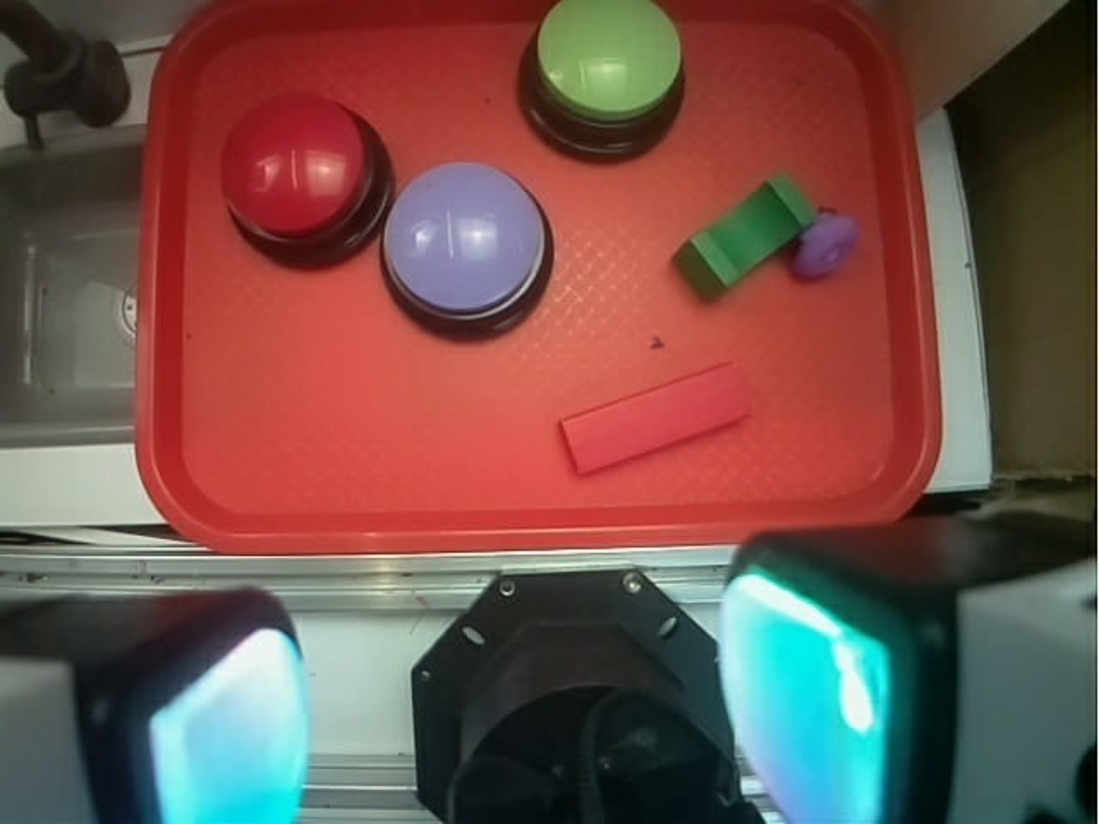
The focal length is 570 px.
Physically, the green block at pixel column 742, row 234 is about 6.7 cm in length.
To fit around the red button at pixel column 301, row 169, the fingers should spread 7.3 cm.
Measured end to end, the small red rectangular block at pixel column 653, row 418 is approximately 9.3 cm.
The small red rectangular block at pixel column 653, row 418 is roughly 2.9 cm across.
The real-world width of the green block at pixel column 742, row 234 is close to 3.0 cm.
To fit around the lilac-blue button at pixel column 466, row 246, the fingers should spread 7.7 cm.
